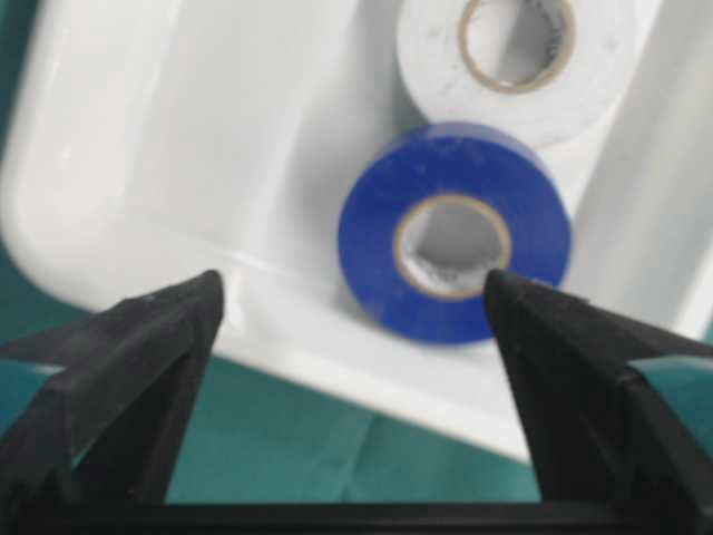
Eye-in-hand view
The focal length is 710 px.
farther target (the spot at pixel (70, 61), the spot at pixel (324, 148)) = the spot at pixel (324, 148)
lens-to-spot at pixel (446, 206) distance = 247 millimeters
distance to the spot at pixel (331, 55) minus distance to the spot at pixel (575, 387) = 137 millimeters
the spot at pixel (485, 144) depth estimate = 218 millimeters
